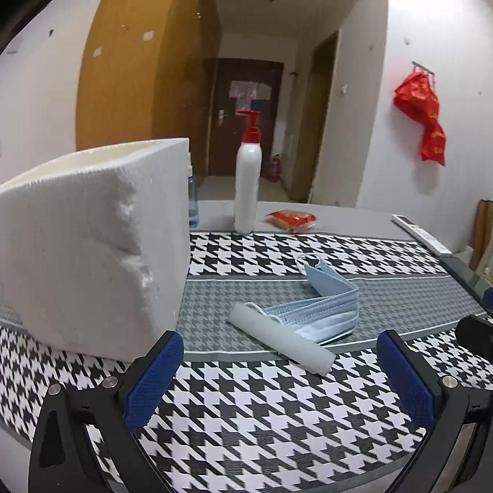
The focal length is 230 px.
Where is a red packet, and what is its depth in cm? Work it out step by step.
Position in the image: (292, 219)
Opposite edges: (263, 218), (315, 224)
Span in pixels = sqrt((315 - 263)^2 + (224 - 218)^2) = 52 px
Actual span ≈ 10.1 cm
Distance from the camera = focal length * actual span / span in pixels = 230 * 10.1 / 52 = 44.7 cm
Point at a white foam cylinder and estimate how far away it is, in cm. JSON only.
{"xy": [281, 338], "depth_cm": 20.0}
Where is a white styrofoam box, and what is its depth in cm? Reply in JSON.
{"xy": [84, 247], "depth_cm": 9.8}
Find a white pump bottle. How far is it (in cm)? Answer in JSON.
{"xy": [248, 178], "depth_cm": 33.1}
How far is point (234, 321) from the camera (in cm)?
21.8
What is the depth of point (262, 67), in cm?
267.8
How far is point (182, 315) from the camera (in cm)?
22.2
